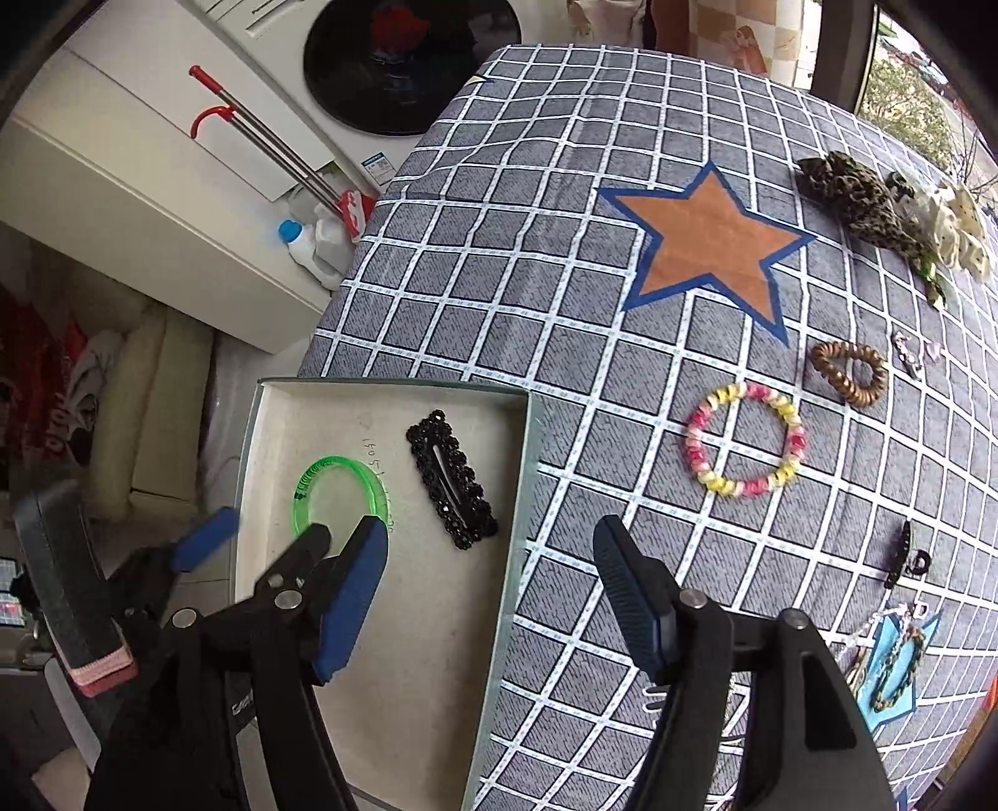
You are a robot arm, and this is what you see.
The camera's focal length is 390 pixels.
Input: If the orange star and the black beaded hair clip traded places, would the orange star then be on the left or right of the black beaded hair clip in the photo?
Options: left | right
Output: left
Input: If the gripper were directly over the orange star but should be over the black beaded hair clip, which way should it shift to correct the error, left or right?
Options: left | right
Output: left
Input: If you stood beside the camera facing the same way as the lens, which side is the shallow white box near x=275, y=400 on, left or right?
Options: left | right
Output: left
